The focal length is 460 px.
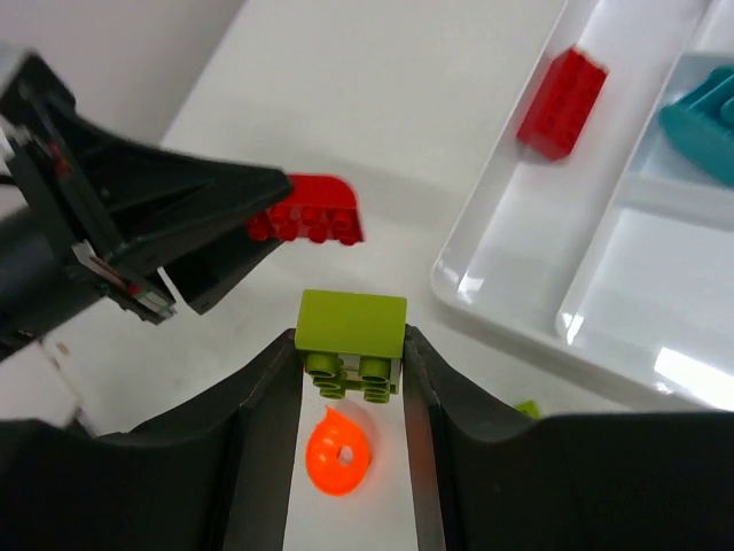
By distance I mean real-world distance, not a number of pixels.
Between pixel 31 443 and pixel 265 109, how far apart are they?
1.619ft

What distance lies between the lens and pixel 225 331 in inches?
15.69

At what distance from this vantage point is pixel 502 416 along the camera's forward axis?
77mm

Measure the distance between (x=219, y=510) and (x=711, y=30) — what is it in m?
0.368

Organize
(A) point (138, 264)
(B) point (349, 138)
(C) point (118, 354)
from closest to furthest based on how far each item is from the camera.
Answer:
(A) point (138, 264) → (B) point (349, 138) → (C) point (118, 354)

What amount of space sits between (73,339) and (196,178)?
40.9 centimetres

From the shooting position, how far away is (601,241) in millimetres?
266

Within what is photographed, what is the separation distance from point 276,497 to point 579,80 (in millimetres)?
293

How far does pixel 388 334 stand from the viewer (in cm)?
12.9

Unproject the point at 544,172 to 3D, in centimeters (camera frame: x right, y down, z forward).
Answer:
(11.7, -7.1, 30.2)

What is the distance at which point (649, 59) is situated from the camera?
0.293 meters

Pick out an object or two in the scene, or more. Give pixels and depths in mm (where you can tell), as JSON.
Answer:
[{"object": "green scrap", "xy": [528, 406]}, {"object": "teal brick", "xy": [702, 129], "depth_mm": 226}, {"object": "white tray", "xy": [493, 258], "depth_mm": 299}]

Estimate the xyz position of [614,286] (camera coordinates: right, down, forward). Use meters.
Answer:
(0.140, 0.004, 0.257)

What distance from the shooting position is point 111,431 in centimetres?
42.5

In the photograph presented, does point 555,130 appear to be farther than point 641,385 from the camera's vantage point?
Yes

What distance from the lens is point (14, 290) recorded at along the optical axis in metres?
0.195

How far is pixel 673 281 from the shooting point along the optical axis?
0.244 m
